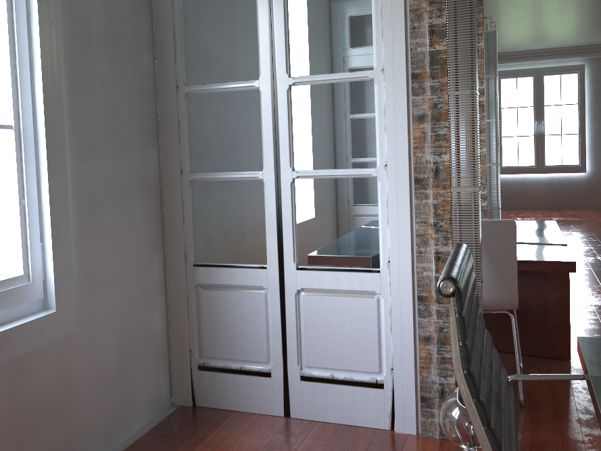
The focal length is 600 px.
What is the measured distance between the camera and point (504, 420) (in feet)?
4.17

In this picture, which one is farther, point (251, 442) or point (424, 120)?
point (251, 442)

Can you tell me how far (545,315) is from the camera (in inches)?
141

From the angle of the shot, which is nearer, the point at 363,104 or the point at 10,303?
the point at 10,303

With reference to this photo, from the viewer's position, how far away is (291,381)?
291 centimetres

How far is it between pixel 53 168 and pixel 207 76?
0.91 metres

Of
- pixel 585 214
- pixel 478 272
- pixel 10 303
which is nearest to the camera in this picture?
pixel 10 303

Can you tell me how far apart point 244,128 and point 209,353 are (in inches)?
44.9

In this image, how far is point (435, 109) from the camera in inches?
98.2

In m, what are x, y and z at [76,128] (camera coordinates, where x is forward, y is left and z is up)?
(2.44, 0.92, 0.40)

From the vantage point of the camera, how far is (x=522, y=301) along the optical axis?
143 inches

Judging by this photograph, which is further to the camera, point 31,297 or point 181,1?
point 181,1

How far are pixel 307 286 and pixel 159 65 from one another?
4.29 ft

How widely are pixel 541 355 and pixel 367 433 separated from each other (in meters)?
1.43

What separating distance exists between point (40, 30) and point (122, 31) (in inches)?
20.9

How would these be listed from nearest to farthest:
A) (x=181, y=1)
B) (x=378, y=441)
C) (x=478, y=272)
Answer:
(x=478, y=272) < (x=378, y=441) < (x=181, y=1)

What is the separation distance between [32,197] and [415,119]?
1583mm

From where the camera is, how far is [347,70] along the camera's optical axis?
2639 mm

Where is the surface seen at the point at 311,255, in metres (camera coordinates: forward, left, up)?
(2.81, -0.05, -0.14)

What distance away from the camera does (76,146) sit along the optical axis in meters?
2.44

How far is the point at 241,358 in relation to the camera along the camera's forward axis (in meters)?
3.00

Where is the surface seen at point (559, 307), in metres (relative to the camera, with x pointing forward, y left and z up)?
(3.53, -1.51, -0.47)

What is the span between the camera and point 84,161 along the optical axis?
249cm
